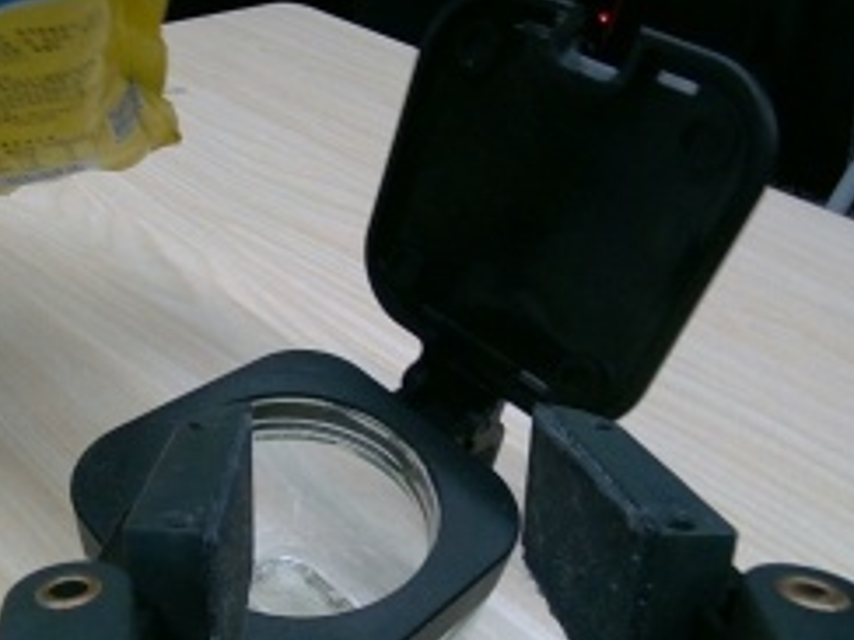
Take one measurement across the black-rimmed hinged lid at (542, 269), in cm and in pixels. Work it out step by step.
True size ≈ 6.8 cm
Edge pixels: (500, 396), (610, 67)
Size in pixels = √((610 − 500)² + (396 − 67)²) = 347 px
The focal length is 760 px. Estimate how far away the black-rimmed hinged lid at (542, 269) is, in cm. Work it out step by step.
Distance = focal length × true size / size in pixels = 760 × 6.8 / 347 = 14.9 cm
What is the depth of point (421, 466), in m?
0.16
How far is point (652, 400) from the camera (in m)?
0.32
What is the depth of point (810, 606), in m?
0.07
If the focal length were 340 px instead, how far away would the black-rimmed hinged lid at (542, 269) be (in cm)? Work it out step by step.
Distance = focal length × true size / size in pixels = 340 × 6.8 / 347 = 6.7 cm
